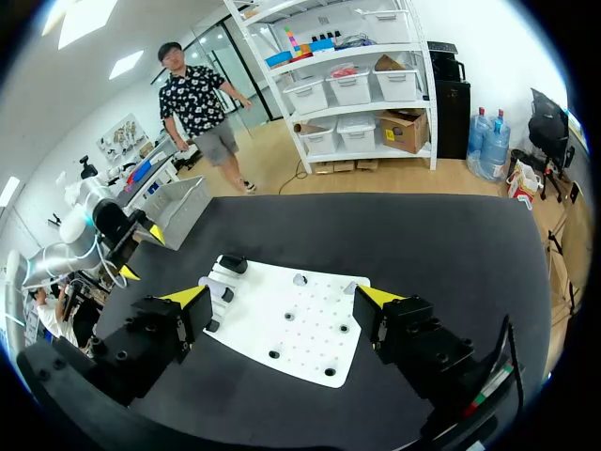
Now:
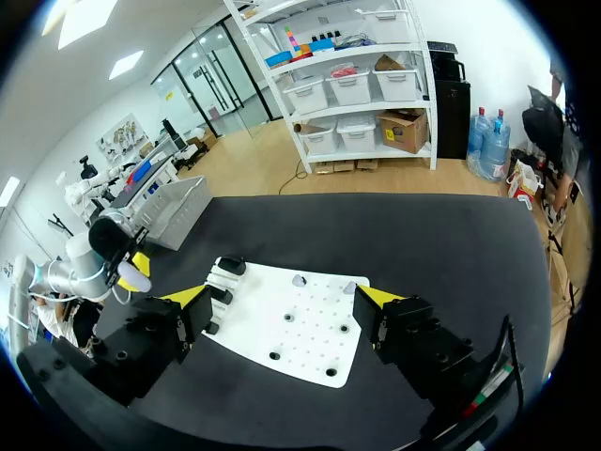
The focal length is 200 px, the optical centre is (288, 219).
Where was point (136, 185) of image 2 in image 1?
[136, 185]
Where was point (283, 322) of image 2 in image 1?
[283, 321]
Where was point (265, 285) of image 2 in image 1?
[266, 283]
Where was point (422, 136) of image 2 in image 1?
[422, 136]
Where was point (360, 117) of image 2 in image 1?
[360, 117]
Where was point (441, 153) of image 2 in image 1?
[441, 153]
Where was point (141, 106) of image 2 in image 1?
[141, 106]
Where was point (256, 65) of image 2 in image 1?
[256, 65]
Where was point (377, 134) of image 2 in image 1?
[378, 134]
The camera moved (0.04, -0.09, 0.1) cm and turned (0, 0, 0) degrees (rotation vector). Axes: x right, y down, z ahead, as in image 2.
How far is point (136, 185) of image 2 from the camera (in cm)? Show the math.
In image 1: (136, 185)
Lens distortion: too large to triangulate
Depth ≈ 145.7 cm
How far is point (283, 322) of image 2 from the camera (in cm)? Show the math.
In image 1: (283, 321)
Lens distortion: too large to triangulate
Depth ≈ 25.8 cm
